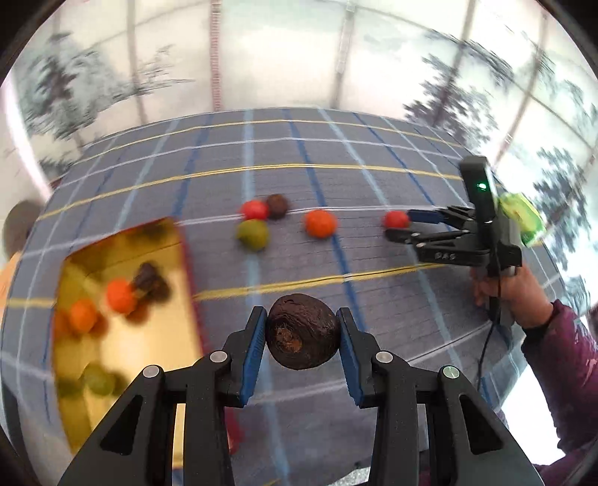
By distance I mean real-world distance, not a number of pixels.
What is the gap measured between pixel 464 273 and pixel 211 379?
1.112 feet

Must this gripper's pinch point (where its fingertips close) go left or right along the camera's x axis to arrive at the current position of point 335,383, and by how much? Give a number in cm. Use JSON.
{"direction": "right", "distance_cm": 3.2}

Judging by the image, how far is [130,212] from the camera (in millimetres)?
280

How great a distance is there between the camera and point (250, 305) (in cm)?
22.1

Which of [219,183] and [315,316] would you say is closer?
[315,316]

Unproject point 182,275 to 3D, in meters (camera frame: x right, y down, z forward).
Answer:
(-0.130, 0.025, 0.232)

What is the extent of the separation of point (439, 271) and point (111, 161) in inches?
26.62

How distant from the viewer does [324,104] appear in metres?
0.833

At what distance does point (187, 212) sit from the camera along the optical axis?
0.287 metres

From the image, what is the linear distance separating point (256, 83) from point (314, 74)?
0.780ft

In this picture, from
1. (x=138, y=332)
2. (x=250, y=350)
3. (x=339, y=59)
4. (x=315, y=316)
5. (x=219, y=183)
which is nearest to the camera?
(x=250, y=350)

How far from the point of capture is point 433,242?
8.51 inches

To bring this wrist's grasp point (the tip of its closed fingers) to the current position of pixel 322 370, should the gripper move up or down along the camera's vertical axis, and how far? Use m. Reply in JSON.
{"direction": "down", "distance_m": 0.071}

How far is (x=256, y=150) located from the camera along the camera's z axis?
0.393 meters

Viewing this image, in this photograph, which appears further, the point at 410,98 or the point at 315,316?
the point at 410,98

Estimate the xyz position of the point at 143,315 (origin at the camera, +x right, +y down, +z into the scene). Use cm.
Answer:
(-16.7, 6.7, 19.8)

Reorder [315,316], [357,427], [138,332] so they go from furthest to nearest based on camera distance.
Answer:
[138,332], [357,427], [315,316]

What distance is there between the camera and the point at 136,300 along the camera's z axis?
0.643 ft

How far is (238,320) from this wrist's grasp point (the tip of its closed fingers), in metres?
0.104

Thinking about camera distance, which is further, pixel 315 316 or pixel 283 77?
pixel 283 77

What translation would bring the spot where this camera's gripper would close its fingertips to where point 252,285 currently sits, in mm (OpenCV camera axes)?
(-49, -1, 104)

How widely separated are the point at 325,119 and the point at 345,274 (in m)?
0.465

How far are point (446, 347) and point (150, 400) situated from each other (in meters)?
0.271

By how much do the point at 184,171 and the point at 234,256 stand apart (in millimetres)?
214

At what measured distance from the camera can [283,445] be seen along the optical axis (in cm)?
14.2

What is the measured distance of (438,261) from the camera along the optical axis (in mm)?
205

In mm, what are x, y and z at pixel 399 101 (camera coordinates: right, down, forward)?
(437, -666, 782)
